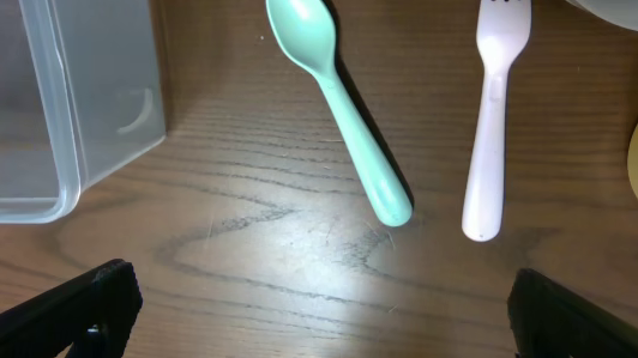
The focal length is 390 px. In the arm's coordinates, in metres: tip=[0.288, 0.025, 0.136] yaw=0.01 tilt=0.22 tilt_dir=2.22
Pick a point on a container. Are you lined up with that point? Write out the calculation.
Container: at (7, 72)
Going straight down, the gripper lands at: (351, 155)
Error right in the picture ≈ -0.234 m
Error up in the picture ≈ 0.045 m
Picture right, in the arm's axes = (cos(yaw), sin(yaw)) = (cos(0.01), sin(0.01)) = (1.000, 0.010)
Picture up, in the arm's axes = (-sin(yaw), cos(yaw)) = (-0.010, 1.000)
Move = error right × picture right + error up × picture up = -0.234 × (1.000, 0.010) + 0.045 × (-0.010, 1.000) = (-0.234, 0.043) m
Target = tip + move = (0.288, 0.025) + (-0.234, 0.043) = (0.054, 0.068) m
Length of the move = √((-0.234)² + 0.043²) = 0.238 m
Lined up (within 0.02 m)? 0.238 ≥ 0.02, so no
